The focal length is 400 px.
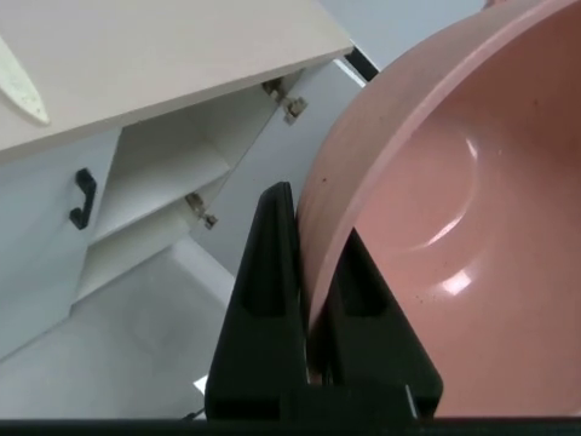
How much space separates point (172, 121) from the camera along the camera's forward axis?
33.39 inches

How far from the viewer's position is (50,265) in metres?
0.51

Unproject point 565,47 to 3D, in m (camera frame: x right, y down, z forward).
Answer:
(0.085, -0.052, 0.126)

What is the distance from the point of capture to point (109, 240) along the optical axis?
0.92 meters

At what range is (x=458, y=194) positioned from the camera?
0.557 feet

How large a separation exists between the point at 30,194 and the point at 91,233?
20.1 cm

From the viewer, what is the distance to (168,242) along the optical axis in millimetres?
1004

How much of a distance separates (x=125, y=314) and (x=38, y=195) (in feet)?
2.33

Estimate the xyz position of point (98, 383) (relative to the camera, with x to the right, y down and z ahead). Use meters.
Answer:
(-0.438, 0.377, 0.873)

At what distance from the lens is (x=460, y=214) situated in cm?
17.3

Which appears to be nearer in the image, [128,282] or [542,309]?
[542,309]

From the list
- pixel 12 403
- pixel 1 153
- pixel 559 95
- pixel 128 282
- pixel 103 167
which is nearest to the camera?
pixel 559 95

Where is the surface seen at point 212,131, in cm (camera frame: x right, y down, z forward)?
(-16.9, -18.7, 85.2)

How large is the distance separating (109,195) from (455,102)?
0.66 m

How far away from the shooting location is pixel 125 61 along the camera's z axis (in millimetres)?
367

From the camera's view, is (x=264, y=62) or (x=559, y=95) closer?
(x=559, y=95)

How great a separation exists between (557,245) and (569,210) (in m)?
0.01

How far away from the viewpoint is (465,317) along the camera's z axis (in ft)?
0.57

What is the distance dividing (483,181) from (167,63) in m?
0.34

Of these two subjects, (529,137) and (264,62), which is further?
(264,62)

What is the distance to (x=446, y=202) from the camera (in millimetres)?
169

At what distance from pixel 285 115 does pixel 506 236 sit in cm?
59.8

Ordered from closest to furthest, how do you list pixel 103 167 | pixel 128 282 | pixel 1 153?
pixel 1 153
pixel 103 167
pixel 128 282
